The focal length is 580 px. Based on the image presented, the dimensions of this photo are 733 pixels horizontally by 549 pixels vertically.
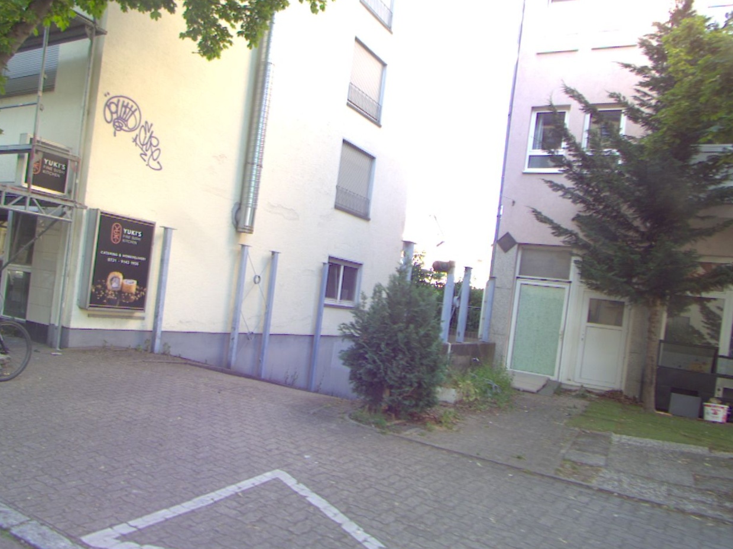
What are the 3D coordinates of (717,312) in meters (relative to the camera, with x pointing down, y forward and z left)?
(0.85, 13.75, -7.84)

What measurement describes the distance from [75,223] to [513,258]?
9389 mm

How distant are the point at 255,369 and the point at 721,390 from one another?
373 inches

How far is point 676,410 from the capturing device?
454 inches

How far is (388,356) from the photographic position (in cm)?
694

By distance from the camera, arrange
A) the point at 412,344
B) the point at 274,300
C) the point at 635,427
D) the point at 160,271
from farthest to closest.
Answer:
1. the point at 274,300
2. the point at 160,271
3. the point at 635,427
4. the point at 412,344

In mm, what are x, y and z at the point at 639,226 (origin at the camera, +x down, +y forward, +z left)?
(-799, 10941, -4856)

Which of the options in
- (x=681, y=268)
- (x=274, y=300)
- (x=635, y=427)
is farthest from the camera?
(x=274, y=300)

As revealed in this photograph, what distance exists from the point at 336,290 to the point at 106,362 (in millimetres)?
8847

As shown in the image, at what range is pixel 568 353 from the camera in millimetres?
13474

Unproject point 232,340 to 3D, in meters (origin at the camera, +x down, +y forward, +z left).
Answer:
(1.40, 12.48, 2.95)

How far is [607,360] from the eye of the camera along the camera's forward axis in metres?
13.1

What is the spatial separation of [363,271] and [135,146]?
346 inches

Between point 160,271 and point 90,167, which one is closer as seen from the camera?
point 90,167

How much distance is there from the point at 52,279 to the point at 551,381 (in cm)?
1047

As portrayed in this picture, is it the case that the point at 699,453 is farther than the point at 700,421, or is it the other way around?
the point at 700,421

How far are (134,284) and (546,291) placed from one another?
29.8ft

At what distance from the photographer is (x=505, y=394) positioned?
10728 millimetres

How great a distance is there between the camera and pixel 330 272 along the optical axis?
16372mm

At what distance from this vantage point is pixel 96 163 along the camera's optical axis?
9.53 metres

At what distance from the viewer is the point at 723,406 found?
11052 mm

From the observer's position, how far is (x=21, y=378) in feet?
22.6

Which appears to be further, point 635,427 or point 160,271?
point 160,271
